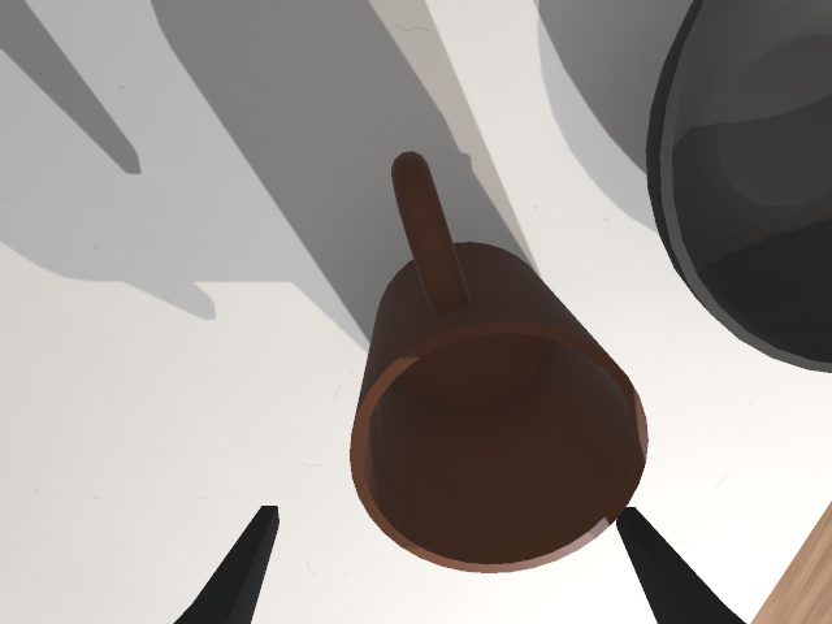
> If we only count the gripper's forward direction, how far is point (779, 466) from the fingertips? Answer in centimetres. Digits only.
6.8
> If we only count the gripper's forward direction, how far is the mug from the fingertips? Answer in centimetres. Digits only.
6.3
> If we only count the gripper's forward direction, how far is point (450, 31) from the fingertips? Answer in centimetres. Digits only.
7.2
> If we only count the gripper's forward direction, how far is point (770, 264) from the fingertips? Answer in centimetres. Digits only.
5.8
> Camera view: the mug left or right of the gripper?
right
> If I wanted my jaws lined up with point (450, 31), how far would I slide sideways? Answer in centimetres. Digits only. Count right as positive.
0.2
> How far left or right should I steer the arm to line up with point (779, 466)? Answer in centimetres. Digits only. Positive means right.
15.1
